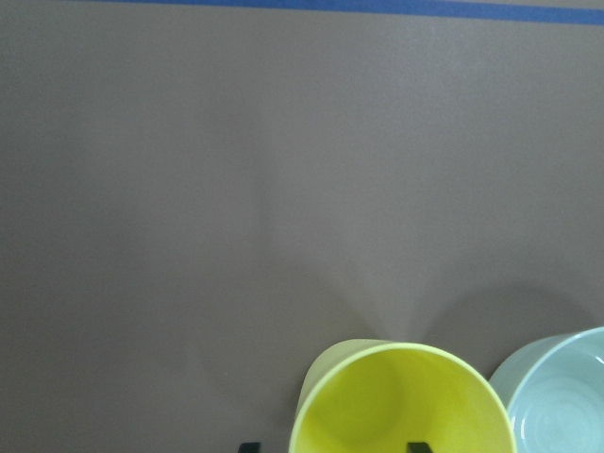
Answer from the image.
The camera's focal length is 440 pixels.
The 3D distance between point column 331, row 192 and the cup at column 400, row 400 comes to 0.111m.
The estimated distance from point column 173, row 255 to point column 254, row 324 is 0.055m.
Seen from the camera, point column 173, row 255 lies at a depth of 0.225m.
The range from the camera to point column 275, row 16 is 0.243m.
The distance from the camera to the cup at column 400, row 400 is 0.218m.
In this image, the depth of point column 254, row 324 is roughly 0.224m.
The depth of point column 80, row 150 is 0.228m.
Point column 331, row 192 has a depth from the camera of 0.235m.
